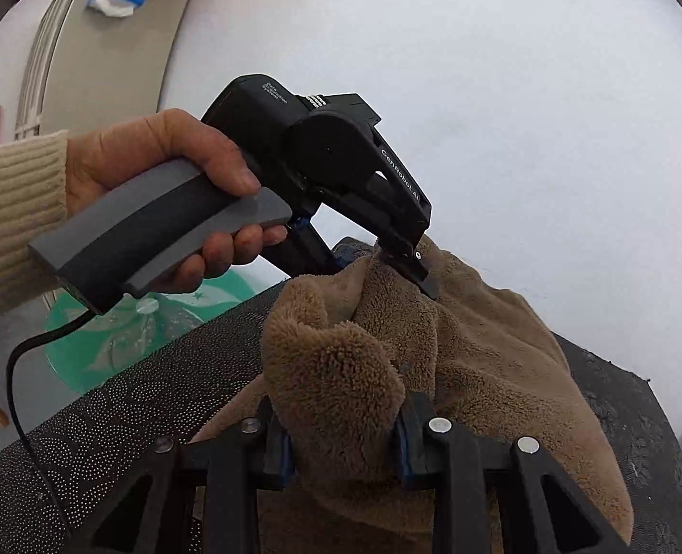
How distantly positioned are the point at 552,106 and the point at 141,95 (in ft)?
3.057

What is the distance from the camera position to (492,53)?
33.8 cm

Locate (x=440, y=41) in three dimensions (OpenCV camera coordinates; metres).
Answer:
(0.170, -0.407, 0.361)

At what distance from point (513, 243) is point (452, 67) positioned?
1.045ft

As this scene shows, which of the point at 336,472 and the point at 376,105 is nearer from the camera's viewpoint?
the point at 336,472

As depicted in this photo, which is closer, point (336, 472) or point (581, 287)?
point (336, 472)

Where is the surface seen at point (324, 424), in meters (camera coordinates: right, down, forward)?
(-0.005, 0.042, 0.076)

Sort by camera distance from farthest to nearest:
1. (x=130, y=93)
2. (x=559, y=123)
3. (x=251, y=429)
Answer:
(x=130, y=93), (x=559, y=123), (x=251, y=429)

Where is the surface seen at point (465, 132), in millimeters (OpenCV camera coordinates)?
(202, -237, 407)

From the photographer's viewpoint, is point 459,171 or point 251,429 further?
point 459,171

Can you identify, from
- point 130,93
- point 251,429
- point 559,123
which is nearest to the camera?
point 251,429

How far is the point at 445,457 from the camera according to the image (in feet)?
0.209

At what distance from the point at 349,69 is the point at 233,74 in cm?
27.4

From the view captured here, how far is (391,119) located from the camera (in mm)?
444

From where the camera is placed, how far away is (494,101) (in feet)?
1.212

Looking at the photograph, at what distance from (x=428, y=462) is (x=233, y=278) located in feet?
2.068

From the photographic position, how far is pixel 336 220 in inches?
22.03

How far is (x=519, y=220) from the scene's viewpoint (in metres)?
0.419

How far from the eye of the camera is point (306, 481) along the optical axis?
7.9cm

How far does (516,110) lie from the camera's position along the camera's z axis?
360 mm

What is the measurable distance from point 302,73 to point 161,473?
0.604 metres

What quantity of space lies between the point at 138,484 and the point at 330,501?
0.062 metres

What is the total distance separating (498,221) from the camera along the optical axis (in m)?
0.434
